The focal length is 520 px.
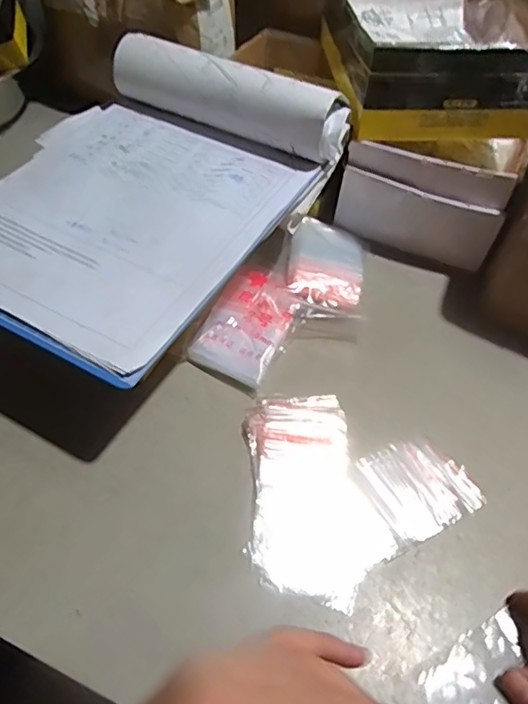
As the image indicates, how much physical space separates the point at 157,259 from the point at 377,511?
0.796ft

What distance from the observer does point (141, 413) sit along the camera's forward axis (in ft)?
1.282

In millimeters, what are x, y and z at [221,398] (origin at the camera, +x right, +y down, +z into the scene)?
(-34, 38, 405)

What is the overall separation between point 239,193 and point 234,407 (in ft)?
0.596

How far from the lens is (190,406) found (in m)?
0.398

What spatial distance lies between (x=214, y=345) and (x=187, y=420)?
0.070m

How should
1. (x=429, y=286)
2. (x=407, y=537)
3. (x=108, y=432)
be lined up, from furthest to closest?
1. (x=429, y=286)
2. (x=108, y=432)
3. (x=407, y=537)

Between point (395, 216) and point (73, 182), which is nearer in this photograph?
point (73, 182)

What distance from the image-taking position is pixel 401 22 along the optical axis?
0.631 meters

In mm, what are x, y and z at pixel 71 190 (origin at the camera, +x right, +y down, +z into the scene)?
(-159, -130, 434)

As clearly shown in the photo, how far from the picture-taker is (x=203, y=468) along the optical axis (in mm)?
364

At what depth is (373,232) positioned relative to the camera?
554 mm

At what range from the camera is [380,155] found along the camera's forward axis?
0.502 meters

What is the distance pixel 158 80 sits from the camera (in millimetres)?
505

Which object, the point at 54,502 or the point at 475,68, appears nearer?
the point at 54,502

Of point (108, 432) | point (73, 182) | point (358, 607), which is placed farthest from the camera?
point (73, 182)

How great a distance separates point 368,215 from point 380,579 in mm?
364

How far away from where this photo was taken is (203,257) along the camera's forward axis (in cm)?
39.3

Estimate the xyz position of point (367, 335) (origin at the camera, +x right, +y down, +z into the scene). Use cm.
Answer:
(9.1, -1.2, 46.2)

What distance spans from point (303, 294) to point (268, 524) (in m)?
0.203

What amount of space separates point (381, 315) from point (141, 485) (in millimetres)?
258

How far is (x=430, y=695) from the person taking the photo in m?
0.277

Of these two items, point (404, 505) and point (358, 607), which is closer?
point (358, 607)
